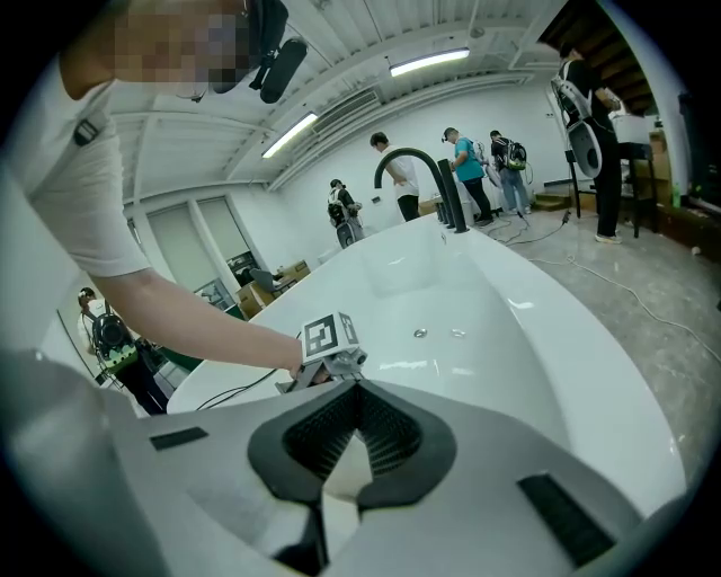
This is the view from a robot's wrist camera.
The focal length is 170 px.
pixel of the drain	column 420, row 334
black faucet pixel	column 441, row 188
depth at pixel column 383, row 189 (cm)	317
greater camera distance (pixel column 254, row 295, pixel column 344, row 335)	pixel column 254, row 295
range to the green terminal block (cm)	Not in the image
